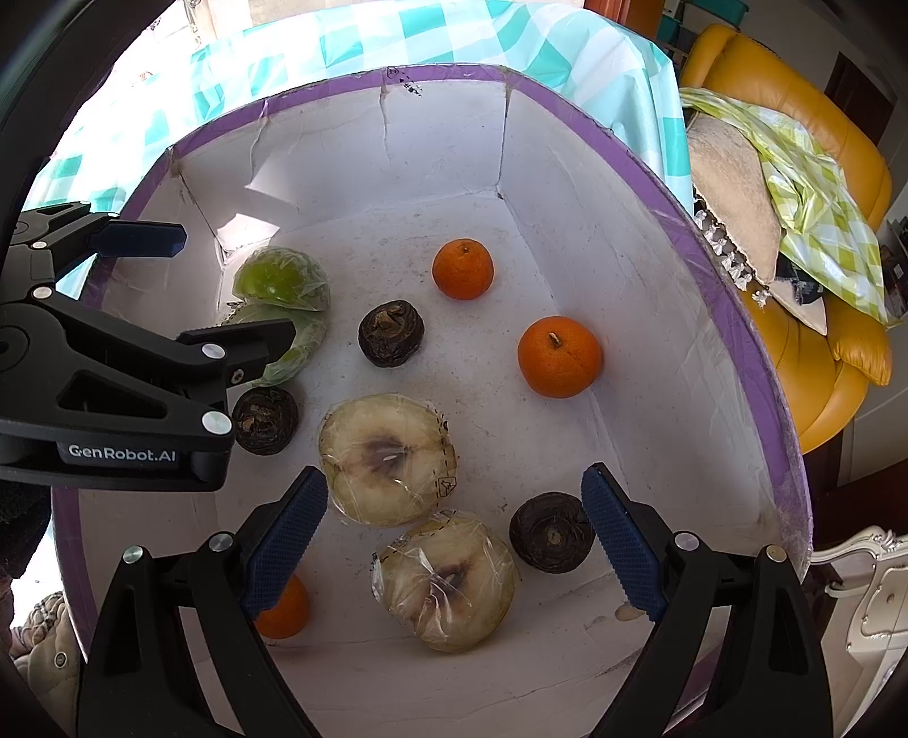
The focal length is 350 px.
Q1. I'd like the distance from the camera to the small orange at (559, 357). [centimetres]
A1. The small orange at (559, 357) sits about 16.7 cm away.

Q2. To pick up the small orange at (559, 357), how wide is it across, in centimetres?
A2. It's about 4.2 cm across.

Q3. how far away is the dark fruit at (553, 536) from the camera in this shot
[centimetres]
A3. 14.4 cm from the camera.

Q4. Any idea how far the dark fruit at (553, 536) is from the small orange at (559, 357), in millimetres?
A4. Straight line: 86 mm.

